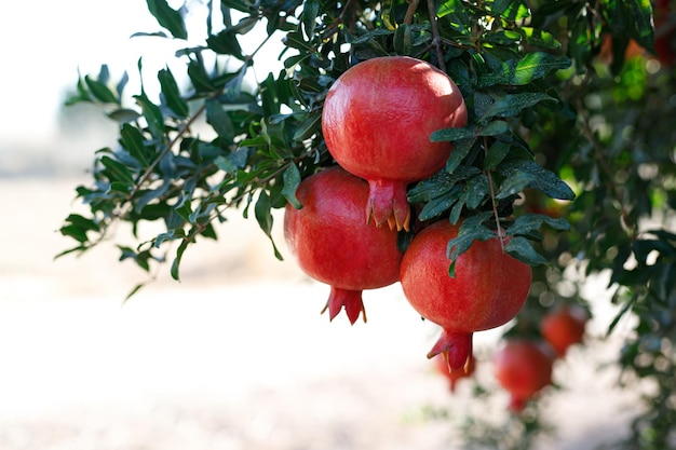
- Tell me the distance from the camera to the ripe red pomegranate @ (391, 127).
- ~692 mm
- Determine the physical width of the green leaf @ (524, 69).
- ~16 mm
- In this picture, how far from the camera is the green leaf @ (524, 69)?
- ~736 mm
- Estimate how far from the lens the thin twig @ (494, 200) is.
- ~704 mm
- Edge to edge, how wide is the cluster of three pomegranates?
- ~132 mm
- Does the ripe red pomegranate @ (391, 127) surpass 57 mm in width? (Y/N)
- Y
